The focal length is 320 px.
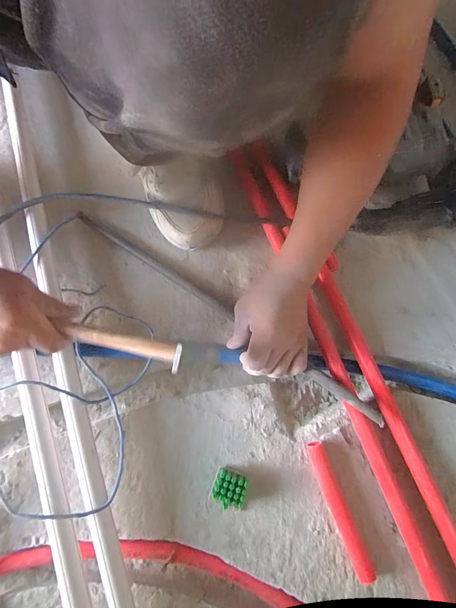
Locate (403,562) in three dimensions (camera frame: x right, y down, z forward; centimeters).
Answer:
(21.1, 31.1, 37.9)

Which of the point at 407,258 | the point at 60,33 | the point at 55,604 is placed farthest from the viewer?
the point at 407,258

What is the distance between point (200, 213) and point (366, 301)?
0.912 ft

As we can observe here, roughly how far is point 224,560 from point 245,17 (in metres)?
0.491

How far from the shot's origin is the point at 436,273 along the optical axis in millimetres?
474

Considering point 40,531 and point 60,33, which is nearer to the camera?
point 60,33

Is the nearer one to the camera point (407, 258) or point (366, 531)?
point (366, 531)

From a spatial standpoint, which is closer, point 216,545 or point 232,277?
point 216,545

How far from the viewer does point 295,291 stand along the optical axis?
0.387m

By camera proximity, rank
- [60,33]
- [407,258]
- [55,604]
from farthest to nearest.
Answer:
[407,258] > [55,604] > [60,33]

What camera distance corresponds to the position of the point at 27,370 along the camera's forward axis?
394 mm

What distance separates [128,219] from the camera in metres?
0.500

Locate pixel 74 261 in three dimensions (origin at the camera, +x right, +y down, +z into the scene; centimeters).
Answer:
(-23.7, -6.7, 48.8)

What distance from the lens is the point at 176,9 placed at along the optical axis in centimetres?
8.9

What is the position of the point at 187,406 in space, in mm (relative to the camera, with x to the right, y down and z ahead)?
(-56, 140, 431)

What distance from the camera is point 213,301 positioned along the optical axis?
1.520ft

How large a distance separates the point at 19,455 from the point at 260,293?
14.86 inches

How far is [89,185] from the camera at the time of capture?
0.523m

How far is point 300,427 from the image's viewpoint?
0.422 m

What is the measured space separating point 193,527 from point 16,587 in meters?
0.231

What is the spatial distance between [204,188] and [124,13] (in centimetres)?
38.2

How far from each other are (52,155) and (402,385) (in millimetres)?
669

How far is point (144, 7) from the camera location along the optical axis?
0.301 feet
